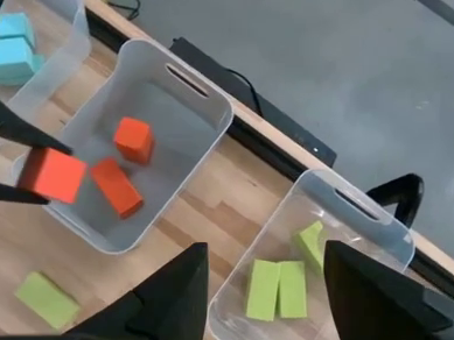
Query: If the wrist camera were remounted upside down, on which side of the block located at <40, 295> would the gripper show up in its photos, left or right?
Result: left
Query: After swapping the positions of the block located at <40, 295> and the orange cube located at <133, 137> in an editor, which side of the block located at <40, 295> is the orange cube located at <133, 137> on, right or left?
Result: left
